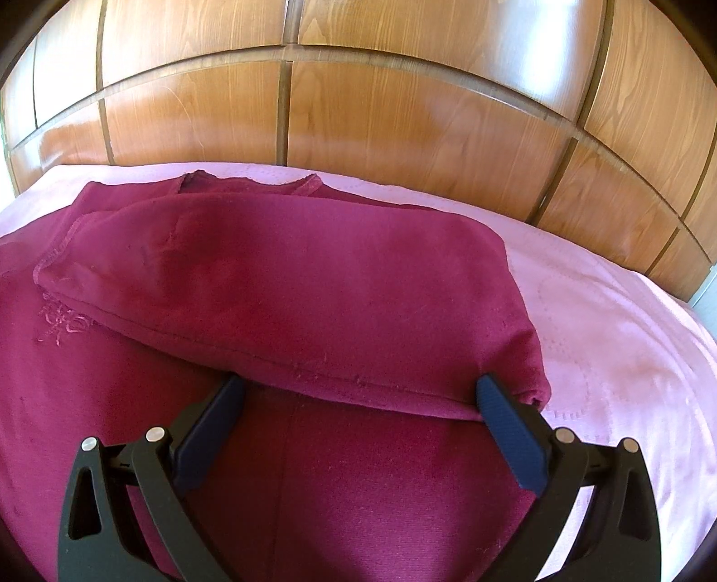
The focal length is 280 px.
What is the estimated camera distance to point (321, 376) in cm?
10.2

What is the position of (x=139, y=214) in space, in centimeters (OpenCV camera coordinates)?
(-16.3, -5.9, 15.4)

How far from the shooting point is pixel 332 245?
146 mm

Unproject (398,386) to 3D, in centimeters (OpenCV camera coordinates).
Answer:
(1.6, 3.7, 10.3)

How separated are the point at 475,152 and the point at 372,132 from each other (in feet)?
0.457

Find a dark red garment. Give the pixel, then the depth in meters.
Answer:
[278,322], 0.115 meters

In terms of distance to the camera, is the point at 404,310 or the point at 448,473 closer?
the point at 448,473

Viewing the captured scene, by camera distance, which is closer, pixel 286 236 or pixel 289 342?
pixel 289 342

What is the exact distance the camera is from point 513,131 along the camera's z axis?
0.284 metres

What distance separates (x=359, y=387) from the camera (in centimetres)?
10.1

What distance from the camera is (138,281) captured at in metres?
0.122

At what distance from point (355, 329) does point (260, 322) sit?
0.133 ft

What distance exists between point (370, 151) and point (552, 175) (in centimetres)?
27.2

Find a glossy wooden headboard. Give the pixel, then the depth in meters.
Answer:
(359,115), 0.306 meters

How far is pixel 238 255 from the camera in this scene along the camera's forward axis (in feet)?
0.445

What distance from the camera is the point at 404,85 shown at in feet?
0.893

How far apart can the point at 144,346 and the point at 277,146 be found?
0.331 m

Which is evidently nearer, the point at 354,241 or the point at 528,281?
the point at 354,241

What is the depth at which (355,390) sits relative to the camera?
0.331 feet

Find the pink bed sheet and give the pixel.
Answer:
(622, 341)
